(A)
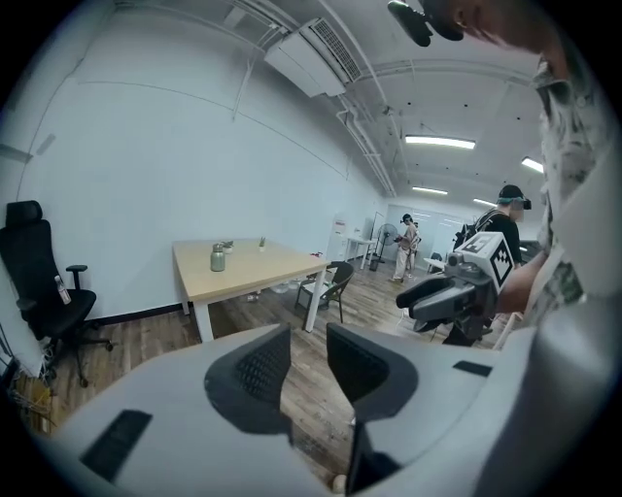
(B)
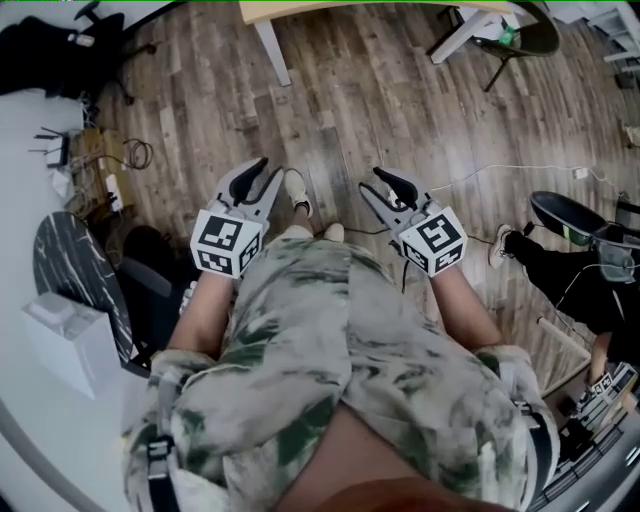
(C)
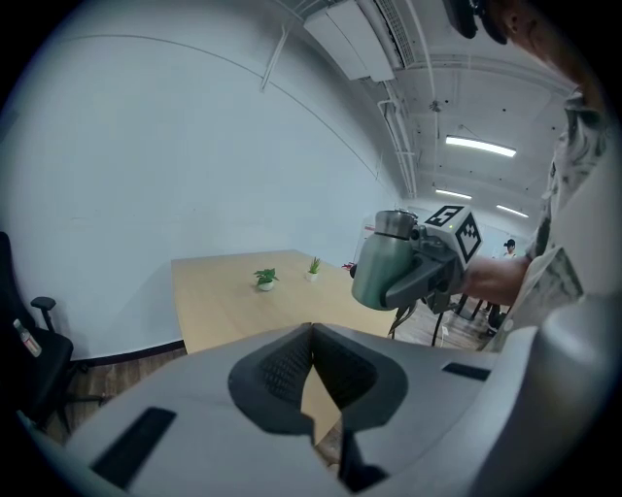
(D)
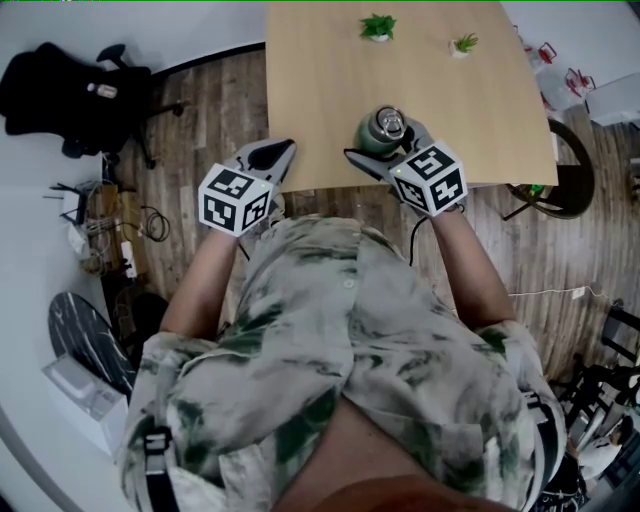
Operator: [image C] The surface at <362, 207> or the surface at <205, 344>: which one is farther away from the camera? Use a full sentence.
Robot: Checking the surface at <362, 207> against the surface at <205, 344>, the farther from the camera turns out to be the surface at <362, 207>.
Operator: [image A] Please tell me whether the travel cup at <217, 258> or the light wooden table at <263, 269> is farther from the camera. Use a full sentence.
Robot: Checking the travel cup at <217, 258> against the light wooden table at <263, 269>, the farther from the camera turns out to be the light wooden table.
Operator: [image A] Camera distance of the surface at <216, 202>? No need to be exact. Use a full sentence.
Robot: The range from the camera to the surface at <216, 202> is 4 feet.
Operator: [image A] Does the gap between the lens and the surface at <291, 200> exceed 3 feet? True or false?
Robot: true
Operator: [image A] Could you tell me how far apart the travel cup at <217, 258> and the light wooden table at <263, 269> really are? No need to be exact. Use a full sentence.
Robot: The 3D distance between the travel cup at <217, 258> and the light wooden table at <263, 269> comes to 1 foot.
